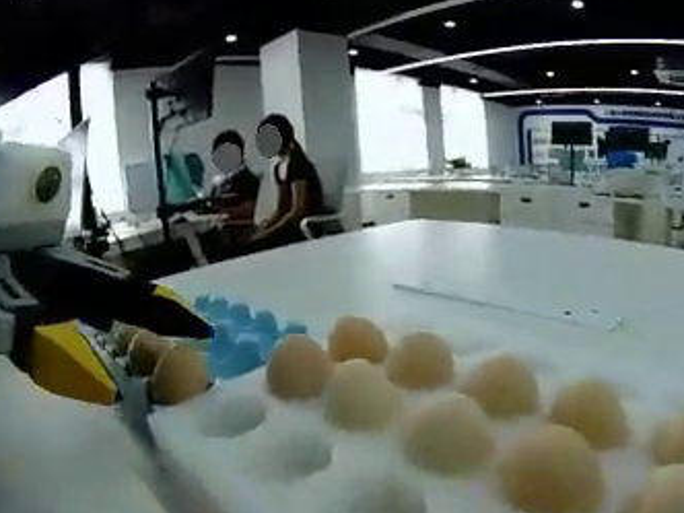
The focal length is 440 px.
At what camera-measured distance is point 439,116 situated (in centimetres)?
588.7

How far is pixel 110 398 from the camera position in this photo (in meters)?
0.151

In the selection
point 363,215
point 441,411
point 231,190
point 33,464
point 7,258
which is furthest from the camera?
point 363,215

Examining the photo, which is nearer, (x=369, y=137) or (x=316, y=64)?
(x=316, y=64)

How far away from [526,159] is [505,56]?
1.624m

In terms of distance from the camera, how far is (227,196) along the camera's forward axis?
2.528 meters

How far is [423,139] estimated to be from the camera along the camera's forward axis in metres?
6.006

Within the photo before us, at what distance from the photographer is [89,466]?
0.724 feet

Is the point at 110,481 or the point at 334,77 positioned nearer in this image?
the point at 110,481

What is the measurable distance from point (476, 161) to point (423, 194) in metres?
3.274

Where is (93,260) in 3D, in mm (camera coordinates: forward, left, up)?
(266, 170, 4)

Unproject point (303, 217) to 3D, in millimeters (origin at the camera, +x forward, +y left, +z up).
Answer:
(2306, 202, 210)

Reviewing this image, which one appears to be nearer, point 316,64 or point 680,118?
point 316,64

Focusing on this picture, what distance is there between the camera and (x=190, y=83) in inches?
71.15

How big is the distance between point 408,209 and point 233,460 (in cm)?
321.5

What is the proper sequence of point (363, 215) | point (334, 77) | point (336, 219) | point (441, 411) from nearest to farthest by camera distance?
point (441, 411), point (336, 219), point (363, 215), point (334, 77)

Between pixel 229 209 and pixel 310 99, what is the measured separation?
2.191m

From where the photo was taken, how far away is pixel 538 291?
50.4 cm

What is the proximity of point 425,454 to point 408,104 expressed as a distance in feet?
20.460

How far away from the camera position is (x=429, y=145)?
591.8 centimetres

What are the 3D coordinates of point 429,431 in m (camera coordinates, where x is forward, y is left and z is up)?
(0.169, -0.037, -0.073)

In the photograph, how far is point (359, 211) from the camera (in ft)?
13.032

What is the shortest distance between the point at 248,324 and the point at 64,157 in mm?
230
